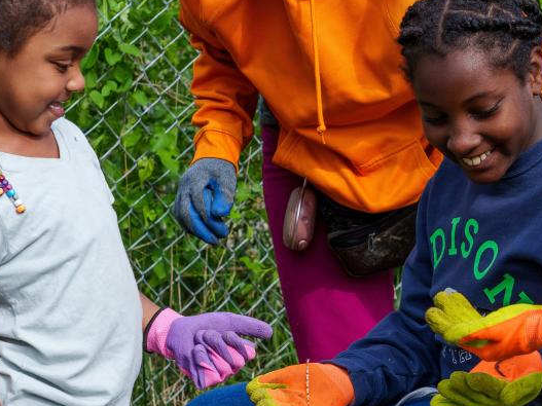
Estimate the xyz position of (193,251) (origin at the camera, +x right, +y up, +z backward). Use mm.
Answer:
(-230, -145, -4006)

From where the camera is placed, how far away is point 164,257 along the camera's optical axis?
3.96 metres

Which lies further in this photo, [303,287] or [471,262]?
[303,287]

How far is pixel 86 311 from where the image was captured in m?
2.29

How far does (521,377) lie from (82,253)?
0.77 meters

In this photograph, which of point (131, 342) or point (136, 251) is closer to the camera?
point (131, 342)

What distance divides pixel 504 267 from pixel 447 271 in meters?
0.16

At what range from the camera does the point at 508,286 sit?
2302 mm

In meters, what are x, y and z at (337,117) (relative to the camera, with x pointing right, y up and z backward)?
(0.14, 0.18, -2.82)

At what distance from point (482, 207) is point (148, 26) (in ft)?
5.46

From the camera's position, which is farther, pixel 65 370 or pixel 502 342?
pixel 65 370

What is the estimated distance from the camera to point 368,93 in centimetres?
275

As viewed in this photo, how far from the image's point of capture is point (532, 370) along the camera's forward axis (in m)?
2.15

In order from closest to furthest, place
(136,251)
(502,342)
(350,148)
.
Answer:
(502,342)
(350,148)
(136,251)

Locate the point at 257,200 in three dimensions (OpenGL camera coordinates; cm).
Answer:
(-4, 1, -405)

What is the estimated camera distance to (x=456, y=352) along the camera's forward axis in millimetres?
2489

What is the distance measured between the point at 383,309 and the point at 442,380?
90 centimetres

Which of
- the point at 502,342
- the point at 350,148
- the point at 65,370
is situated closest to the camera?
the point at 502,342

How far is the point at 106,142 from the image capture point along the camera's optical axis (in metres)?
3.93

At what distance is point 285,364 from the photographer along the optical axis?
4.10 meters

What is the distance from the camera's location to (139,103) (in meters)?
3.78

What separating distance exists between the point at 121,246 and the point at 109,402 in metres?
0.29

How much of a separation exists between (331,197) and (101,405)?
32.6 inches
